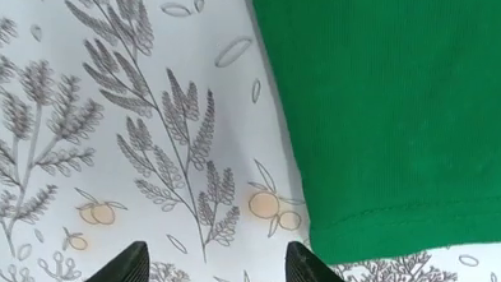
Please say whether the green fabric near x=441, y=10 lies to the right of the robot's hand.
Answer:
Yes
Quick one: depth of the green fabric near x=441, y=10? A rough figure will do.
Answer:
13 cm
